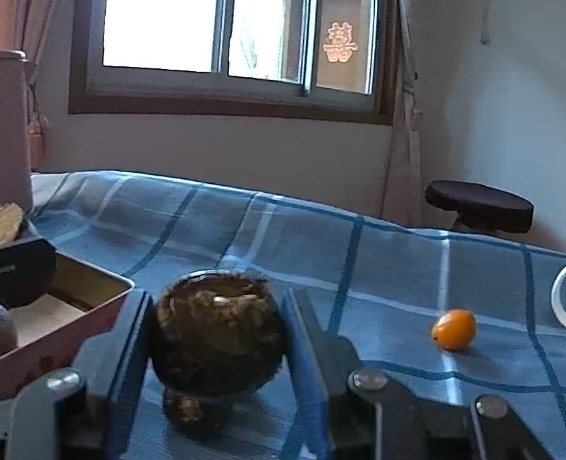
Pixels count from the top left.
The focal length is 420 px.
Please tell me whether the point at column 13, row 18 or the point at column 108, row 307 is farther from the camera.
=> the point at column 13, row 18
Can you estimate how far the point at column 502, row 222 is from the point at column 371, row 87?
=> about 42.4 inches
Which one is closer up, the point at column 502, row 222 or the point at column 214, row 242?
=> the point at column 214, row 242
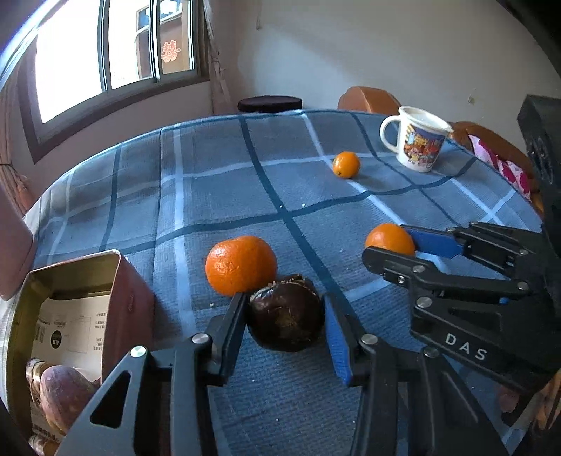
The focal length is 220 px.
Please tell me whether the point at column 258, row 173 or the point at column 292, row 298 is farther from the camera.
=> the point at column 258, row 173
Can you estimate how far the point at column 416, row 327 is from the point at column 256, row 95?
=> about 103.1 inches
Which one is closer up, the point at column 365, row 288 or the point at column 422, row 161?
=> the point at column 365, row 288
